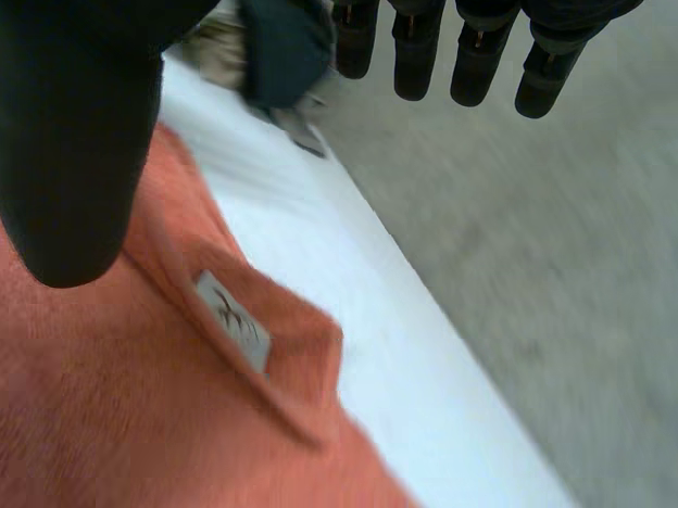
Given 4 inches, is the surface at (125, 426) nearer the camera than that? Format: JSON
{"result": false}

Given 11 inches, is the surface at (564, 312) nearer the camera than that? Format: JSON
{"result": false}

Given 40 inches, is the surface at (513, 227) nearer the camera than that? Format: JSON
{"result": true}

